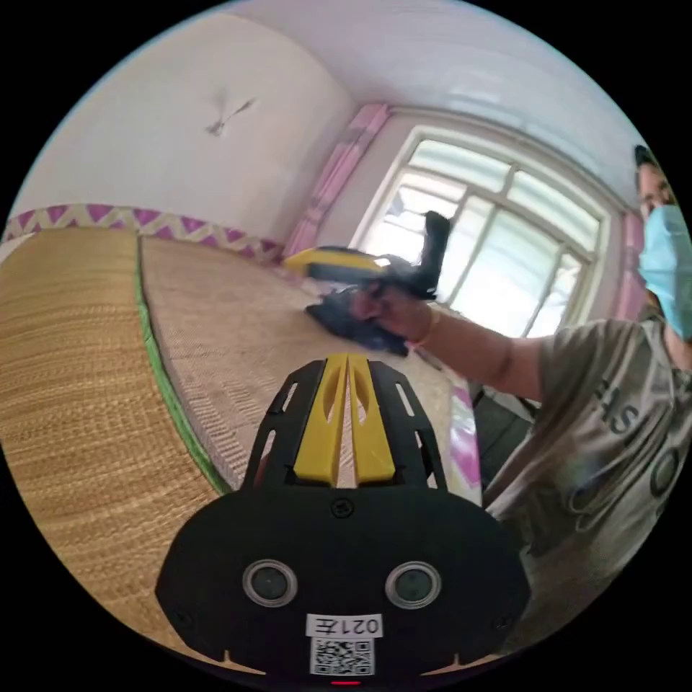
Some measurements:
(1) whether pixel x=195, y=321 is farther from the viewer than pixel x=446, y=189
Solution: no
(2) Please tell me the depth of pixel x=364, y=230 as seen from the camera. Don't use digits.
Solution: one hundred ninety-nine centimetres
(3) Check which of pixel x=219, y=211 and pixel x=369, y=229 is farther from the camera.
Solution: pixel x=369, y=229
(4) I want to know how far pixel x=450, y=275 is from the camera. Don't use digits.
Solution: one hundred seventy-six centimetres
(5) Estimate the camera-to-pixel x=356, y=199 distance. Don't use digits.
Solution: one hundred eighty-seven centimetres
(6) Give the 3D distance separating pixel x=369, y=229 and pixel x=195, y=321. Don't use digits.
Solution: two hundred nine centimetres
